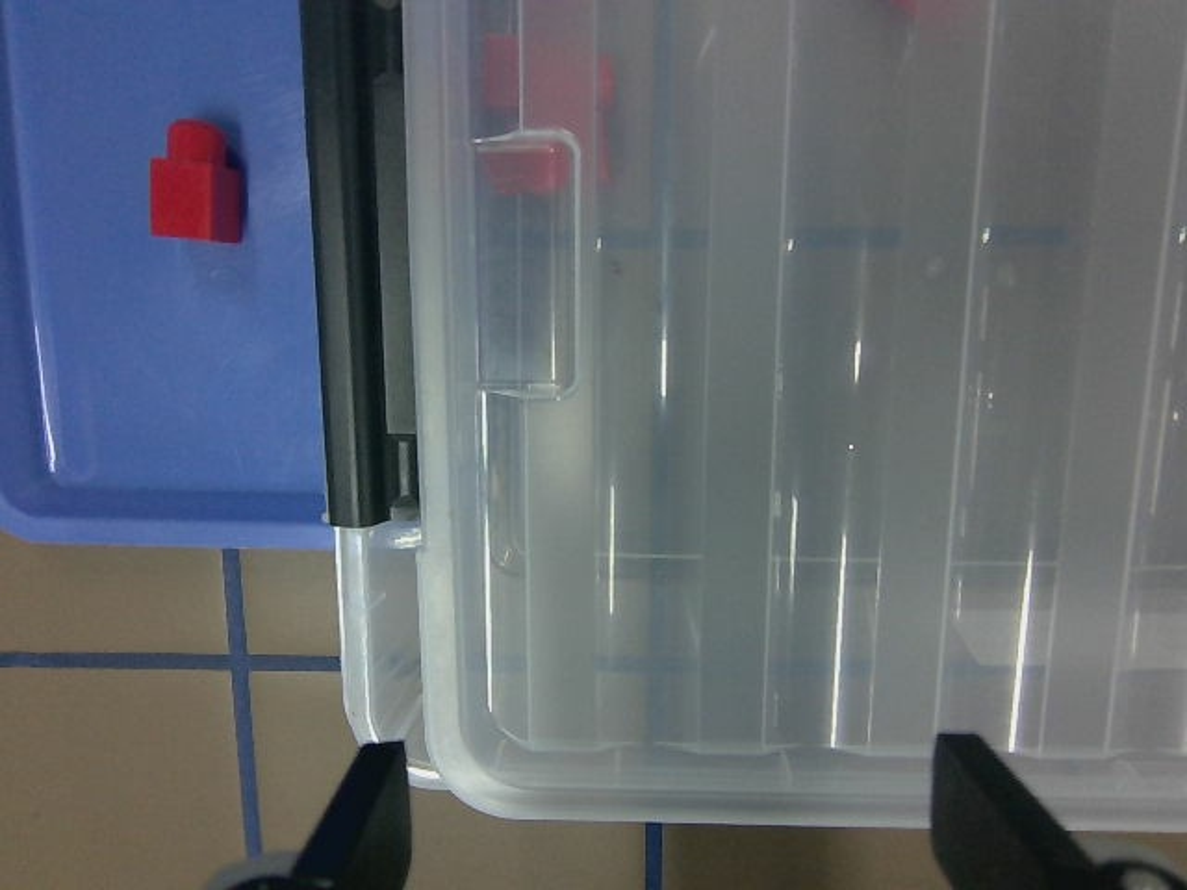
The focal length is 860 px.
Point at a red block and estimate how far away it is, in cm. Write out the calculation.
Location: (195, 193)
Opposite edges: (196, 121), (196, 240)
Span in the image = 240 - 121 = 119 px
Physical span ~ 5.8 cm
Distance = focal length * physical span / span in the image = 860 * 5.8 / 119 = 41.9 cm
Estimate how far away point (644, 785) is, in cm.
30.6
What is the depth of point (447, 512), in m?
0.293
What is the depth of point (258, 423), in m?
0.466
